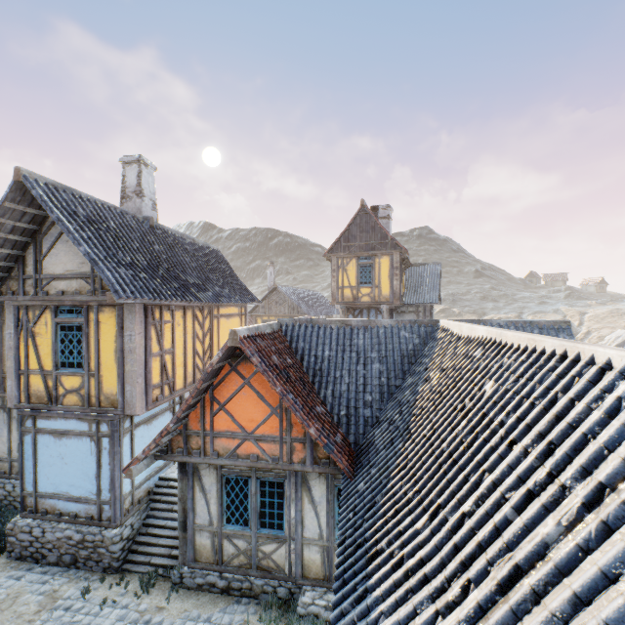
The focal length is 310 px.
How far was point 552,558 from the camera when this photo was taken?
2.03m

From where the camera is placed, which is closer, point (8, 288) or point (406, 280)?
point (8, 288)

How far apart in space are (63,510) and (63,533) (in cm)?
57

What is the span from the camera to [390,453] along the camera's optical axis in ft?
17.6

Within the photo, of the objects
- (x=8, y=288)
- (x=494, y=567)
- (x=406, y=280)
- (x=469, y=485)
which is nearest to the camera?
(x=494, y=567)

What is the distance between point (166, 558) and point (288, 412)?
18.7 feet

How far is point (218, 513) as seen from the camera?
24.8 ft

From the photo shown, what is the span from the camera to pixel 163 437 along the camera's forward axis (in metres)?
6.51

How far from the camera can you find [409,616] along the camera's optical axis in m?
2.62

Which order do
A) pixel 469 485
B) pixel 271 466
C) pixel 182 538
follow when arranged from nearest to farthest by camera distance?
pixel 469 485 < pixel 271 466 < pixel 182 538

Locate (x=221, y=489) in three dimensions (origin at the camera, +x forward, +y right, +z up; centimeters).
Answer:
(754, -220, -428)

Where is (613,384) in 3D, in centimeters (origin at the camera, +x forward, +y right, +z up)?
(250, 241, -58)

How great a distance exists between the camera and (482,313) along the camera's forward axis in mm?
78188

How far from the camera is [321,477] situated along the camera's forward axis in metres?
7.15

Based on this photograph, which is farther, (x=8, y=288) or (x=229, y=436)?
(x=8, y=288)

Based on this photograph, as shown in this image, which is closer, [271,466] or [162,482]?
[271,466]

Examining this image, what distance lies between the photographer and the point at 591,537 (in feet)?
6.23

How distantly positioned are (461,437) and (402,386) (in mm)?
3622

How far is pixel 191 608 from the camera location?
279 inches

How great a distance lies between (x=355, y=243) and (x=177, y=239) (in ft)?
33.6

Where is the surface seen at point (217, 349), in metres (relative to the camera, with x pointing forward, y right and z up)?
(12.67, -3.86, -1.48)

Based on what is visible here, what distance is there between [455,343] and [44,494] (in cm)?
1138

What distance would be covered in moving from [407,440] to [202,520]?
5794 millimetres
